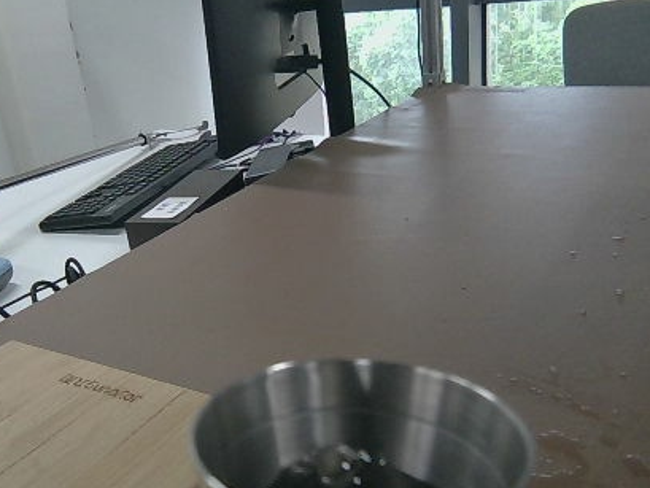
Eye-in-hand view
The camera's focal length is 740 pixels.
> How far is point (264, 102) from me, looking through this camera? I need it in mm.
Around 1032 millimeters
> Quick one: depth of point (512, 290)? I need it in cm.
Around 59.8 centimeters
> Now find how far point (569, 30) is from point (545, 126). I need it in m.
Around 1.257 meters
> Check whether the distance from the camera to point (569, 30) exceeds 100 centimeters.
Yes
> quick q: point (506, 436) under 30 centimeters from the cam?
Yes
